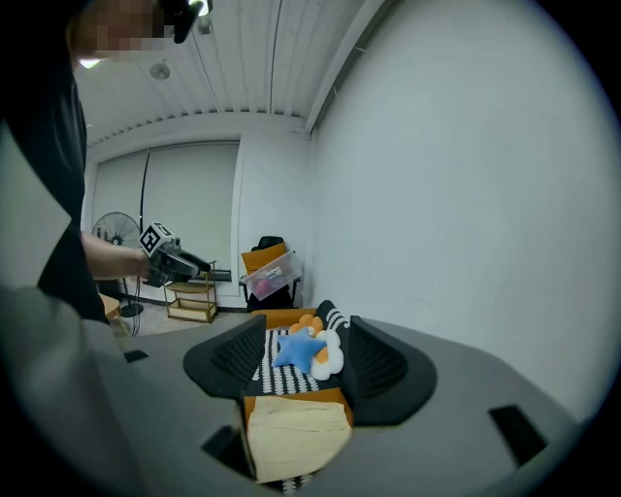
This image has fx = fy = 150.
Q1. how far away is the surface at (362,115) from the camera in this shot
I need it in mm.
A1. about 811 mm

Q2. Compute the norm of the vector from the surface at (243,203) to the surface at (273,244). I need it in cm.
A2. about 69.1 cm

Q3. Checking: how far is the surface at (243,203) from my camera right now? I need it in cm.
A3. about 181.7 cm

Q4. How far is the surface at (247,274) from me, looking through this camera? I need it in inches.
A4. about 63.9 in

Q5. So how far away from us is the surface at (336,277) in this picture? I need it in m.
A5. about 1.197 m

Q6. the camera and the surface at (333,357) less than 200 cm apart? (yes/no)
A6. yes

